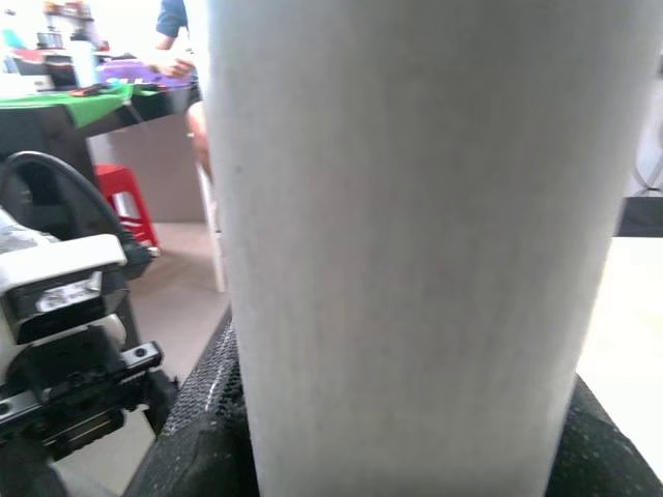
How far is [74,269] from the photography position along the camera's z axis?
0.582 feet

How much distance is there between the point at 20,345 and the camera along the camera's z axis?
17.9 cm

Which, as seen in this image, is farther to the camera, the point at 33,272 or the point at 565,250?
the point at 33,272

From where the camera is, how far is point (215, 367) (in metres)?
0.067

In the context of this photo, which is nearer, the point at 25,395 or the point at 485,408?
the point at 485,408

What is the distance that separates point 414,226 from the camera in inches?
1.83

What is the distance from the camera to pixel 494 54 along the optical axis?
4.0cm

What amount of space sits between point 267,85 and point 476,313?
3.5 cm

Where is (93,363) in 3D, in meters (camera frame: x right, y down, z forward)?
(-0.112, 0.056, 0.198)

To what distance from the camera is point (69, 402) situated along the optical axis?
190mm

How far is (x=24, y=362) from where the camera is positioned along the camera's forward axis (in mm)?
184

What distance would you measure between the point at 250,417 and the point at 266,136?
0.039 meters

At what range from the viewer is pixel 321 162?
0.148 feet

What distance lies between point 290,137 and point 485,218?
0.023 metres

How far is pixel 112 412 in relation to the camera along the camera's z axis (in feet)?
0.688

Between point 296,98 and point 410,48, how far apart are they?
12 mm

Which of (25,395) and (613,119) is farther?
(25,395)

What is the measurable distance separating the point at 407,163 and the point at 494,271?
1.6cm

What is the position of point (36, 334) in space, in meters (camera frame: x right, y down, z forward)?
(-0.125, 0.038, 0.178)

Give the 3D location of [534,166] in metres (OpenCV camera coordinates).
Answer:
(0.021, -0.008, 0.044)

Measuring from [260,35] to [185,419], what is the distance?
52 millimetres
